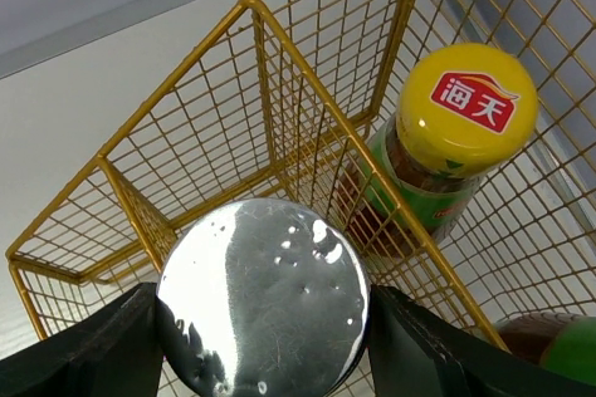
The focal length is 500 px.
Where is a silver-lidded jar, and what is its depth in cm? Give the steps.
Location: (264, 285)
Endpoints: (159, 306), (367, 306)
Size in the image = 367 - 159 = 208 px
Real size ≈ 5.2 cm
Depth = focal length × real size / size in the image = 500 × 5.2 / 208 = 12.5 cm
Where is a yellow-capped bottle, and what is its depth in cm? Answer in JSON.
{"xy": [465, 116], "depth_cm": 12.0}
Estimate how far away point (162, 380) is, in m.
0.330
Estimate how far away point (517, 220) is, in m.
0.331
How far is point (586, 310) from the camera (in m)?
0.322
